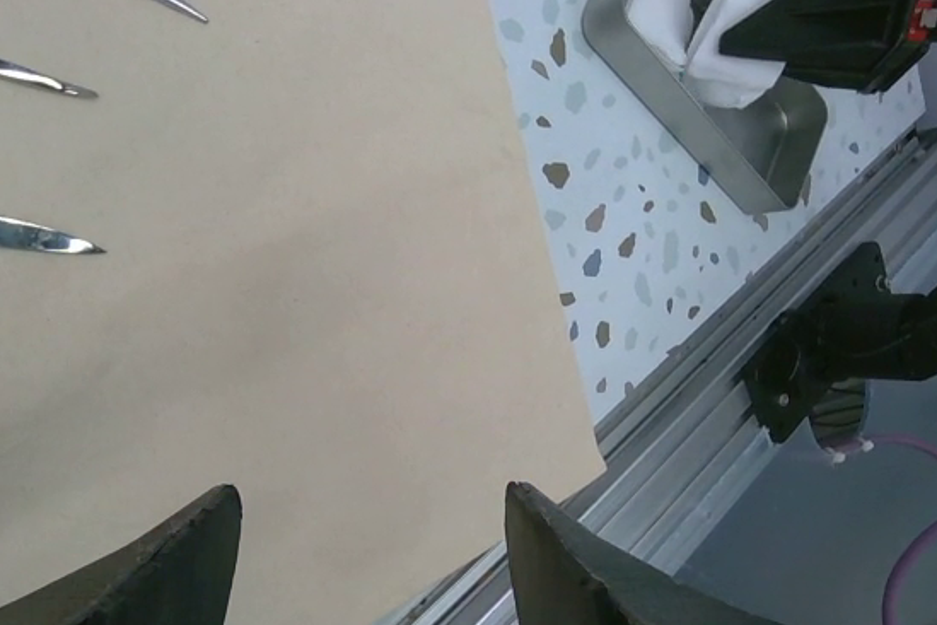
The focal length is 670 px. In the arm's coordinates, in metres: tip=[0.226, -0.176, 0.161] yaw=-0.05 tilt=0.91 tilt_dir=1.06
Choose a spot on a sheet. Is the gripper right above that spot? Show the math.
Sheet: at (318, 325)
Going straight down, the gripper lands at: (209, 421)
Error right in the picture ≈ 0.049 m
Error up in the picture ≈ 0.042 m
Picture right, in the arm's axes = (cos(yaw), sin(yaw)) = (cos(-0.05), sin(-0.05)) = (0.999, -0.050)
Picture up, in the arm's axes = (-sin(yaw), cos(yaw)) = (0.050, 0.999)
Move = error right × picture right + error up × picture up = 0.049 × (0.999, -0.050) + 0.042 × (0.050, 0.999) = (0.051, 0.040) m
New position = tip + move = (0.226, -0.176) + (0.051, 0.040) = (0.277, -0.136) m
Length of the move = √(0.051² + 0.040²) = 0.065 m
Lined up (within 0.02 m)? 0.065 ≥ 0.02, so no
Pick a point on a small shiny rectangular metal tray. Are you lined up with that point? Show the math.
Small shiny rectangular metal tray: at (719, 140)
Going straight down, the gripper lands at: (209, 421)
Error right in the picture ≈ 0.310 m
Error up in the picture ≈ 0.160 m
Picture right, in the arm's axes = (cos(yaw), sin(yaw)) = (cos(-0.05), sin(-0.05)) = (0.999, -0.050)
Picture up, in the arm's axes = (-sin(yaw), cos(yaw)) = (0.050, 0.999)
Move = error right × picture right + error up × picture up = 0.310 × (0.999, -0.050) + 0.160 × (0.050, 0.999) = (0.318, 0.144) m
New position = tip + move = (0.226, -0.176) + (0.318, 0.144) = (0.544, -0.032) m
Length of the move = √(0.318² + 0.144²) = 0.349 m
Lined up (within 0.02 m)? 0.349 ≥ 0.02, so no
